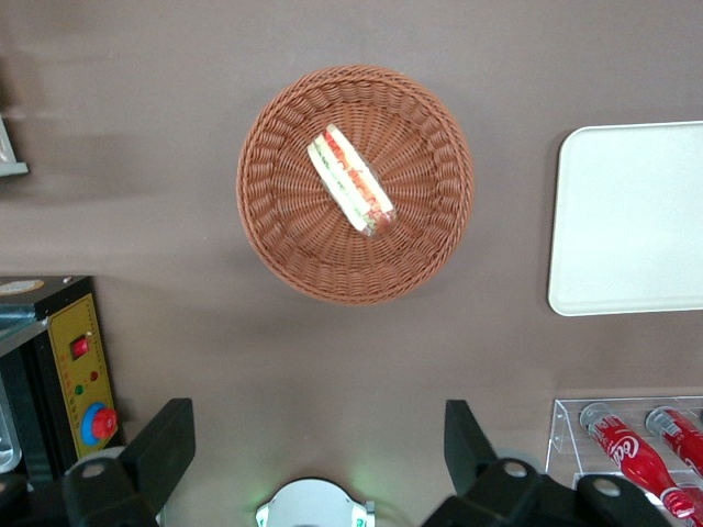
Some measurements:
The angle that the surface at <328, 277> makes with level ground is 57 deg.
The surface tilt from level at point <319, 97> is 61 deg.
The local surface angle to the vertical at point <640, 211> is 90 deg.
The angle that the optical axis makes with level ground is 74 deg.
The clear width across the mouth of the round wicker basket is 274 mm.
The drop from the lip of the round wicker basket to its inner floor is 44 mm.
